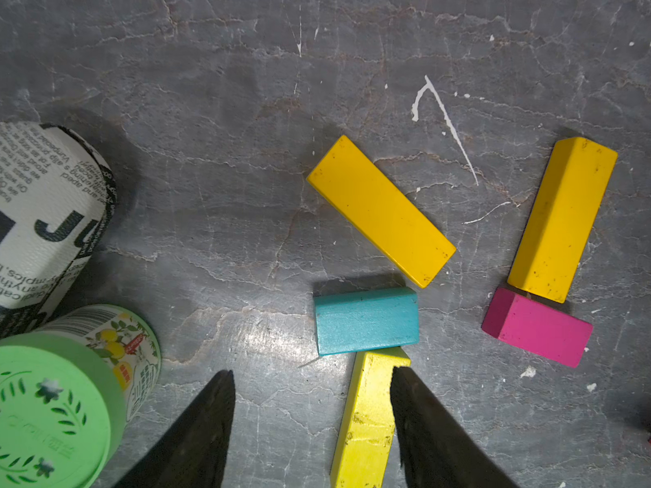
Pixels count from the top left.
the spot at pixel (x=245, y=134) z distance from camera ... 0.15m
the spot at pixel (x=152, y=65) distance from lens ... 0.14m
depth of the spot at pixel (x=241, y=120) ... 0.15m
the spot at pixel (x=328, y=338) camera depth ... 0.16m
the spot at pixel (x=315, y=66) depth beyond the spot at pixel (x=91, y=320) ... 0.02m
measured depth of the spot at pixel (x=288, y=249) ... 0.16m
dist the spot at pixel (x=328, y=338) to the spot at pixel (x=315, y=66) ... 0.15m
